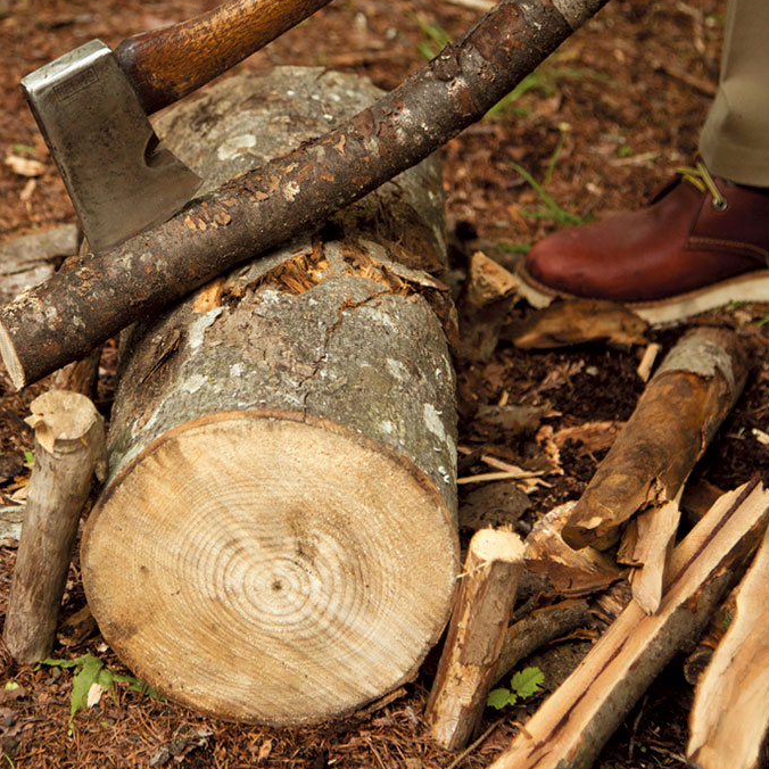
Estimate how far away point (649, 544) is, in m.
2.47
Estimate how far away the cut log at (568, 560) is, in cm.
260.5
